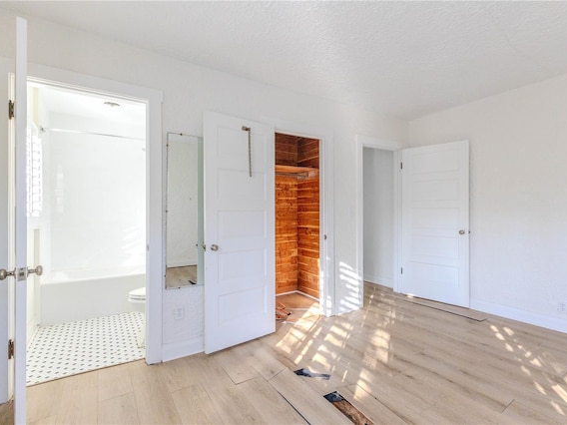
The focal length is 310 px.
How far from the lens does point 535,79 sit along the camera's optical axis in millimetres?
3029

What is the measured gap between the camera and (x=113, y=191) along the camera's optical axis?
439 centimetres

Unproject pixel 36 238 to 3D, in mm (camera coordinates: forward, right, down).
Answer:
(3341, -2602, 280)

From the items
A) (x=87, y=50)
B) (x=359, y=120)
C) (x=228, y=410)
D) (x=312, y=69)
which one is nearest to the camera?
(x=228, y=410)

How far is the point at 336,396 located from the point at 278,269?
2.53 metres

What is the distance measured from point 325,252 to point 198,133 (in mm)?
1877

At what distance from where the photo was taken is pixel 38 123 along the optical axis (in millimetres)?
3359

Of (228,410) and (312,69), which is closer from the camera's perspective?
(228,410)

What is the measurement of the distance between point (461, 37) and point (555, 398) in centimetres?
256

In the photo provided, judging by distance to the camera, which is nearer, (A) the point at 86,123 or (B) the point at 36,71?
(B) the point at 36,71

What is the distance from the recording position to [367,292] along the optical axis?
450cm

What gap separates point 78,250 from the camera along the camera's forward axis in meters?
4.11

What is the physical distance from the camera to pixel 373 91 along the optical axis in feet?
10.9

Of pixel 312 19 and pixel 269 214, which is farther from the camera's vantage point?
pixel 269 214

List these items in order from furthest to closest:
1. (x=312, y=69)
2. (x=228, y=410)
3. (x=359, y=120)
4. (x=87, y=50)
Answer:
(x=359, y=120), (x=312, y=69), (x=87, y=50), (x=228, y=410)

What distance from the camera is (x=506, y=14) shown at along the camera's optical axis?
2.00 m

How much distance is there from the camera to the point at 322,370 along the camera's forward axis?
7.63 ft

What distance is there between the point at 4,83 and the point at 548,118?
4.61 metres

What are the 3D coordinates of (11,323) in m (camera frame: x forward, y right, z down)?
(2.05, -1.75, 0.72)

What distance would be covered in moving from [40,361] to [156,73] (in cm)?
249

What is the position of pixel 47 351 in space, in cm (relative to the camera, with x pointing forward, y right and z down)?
(270, -201, 119)

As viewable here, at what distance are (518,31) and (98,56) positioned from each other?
308 cm

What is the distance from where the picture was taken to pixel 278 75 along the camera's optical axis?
2.93 metres
